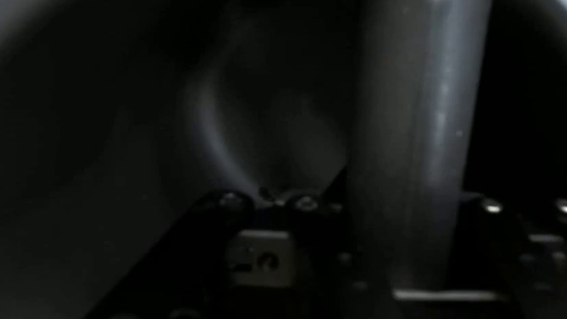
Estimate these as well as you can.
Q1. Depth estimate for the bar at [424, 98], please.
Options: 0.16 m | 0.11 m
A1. 0.11 m

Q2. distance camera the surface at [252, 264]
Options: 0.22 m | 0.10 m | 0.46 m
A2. 0.10 m

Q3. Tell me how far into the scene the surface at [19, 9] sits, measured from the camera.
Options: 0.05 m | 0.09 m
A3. 0.09 m

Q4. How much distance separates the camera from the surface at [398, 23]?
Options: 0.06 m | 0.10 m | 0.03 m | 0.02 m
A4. 0.10 m

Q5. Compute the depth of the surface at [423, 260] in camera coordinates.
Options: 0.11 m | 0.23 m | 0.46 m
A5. 0.11 m

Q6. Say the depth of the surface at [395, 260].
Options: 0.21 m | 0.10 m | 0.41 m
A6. 0.10 m

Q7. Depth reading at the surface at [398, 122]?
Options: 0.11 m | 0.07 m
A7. 0.11 m

